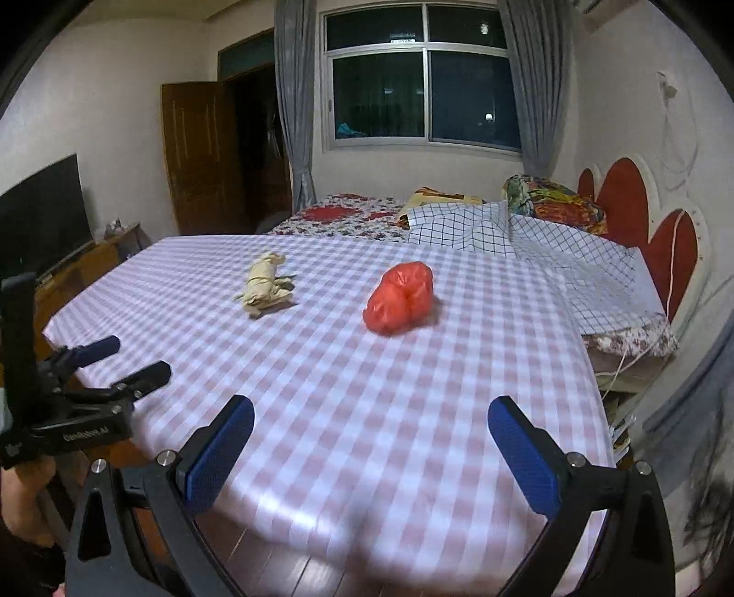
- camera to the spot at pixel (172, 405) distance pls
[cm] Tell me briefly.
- Looks like 22.2 centimetres.
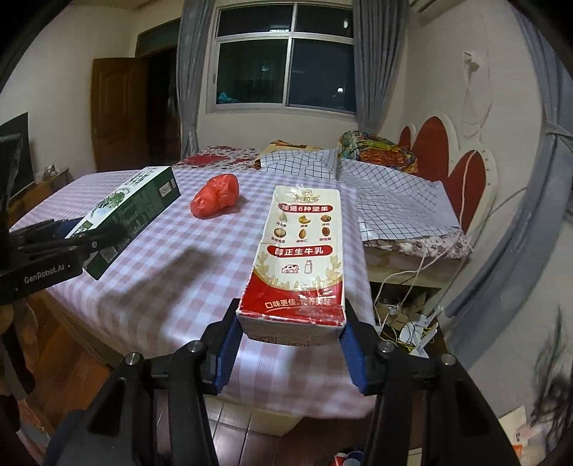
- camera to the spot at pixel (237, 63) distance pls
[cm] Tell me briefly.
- Looks like 168.7 centimetres.
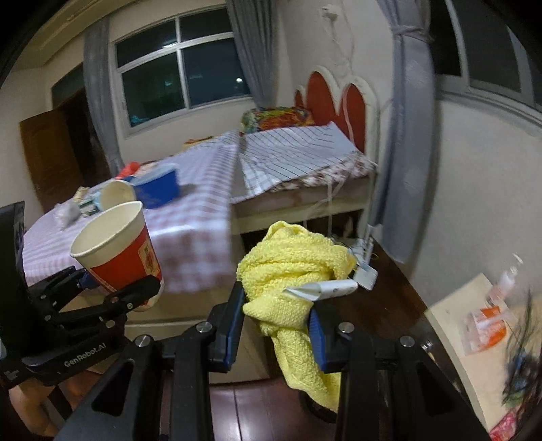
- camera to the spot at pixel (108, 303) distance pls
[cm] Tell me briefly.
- Looks like 10.5 centimetres.
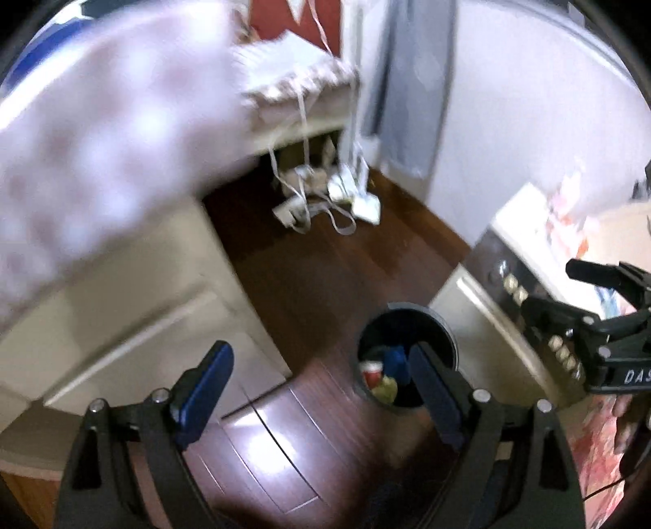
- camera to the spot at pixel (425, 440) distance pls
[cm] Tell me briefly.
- Looks like 53.7 centimetres.
